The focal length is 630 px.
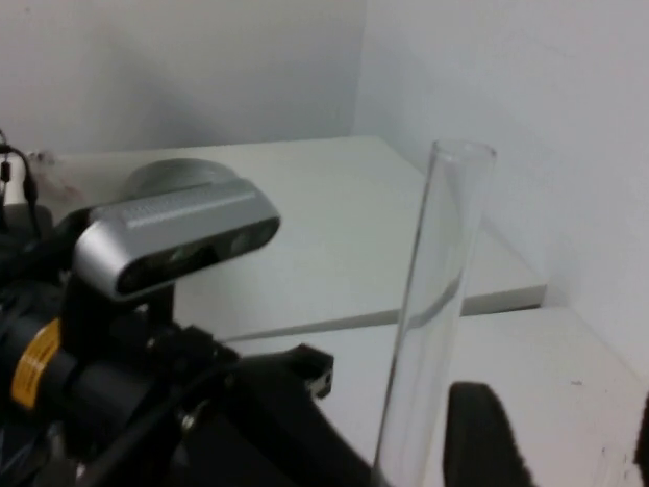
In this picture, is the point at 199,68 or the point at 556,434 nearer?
the point at 556,434

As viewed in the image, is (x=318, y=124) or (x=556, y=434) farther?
(x=318, y=124)

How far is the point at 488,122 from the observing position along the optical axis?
0.839 meters

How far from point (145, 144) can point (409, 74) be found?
1.786 ft

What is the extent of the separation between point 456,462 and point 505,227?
77.6 centimetres

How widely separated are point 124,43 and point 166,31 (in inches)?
3.06

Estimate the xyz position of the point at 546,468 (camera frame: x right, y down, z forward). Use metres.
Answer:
(0.193, 0.196, 0.552)

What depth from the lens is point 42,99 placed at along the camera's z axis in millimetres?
1171

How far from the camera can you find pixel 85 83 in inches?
45.89

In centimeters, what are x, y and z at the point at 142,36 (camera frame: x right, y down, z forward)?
(-32.5, -36.9, 113.1)

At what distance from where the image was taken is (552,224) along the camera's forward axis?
744 mm

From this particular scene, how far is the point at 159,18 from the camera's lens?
1117 millimetres

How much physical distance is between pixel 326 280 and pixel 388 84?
0.487 metres

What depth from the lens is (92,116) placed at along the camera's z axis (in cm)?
120.1

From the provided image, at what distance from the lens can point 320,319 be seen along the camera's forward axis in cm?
68.9

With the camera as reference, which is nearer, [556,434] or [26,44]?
[556,434]

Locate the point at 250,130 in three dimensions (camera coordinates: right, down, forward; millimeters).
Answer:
(-148, -227, 1261)

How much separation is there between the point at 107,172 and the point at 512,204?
2.206ft

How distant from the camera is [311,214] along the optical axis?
88.7 cm

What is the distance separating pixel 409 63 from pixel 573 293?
0.478 m

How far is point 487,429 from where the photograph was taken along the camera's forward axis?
92 millimetres
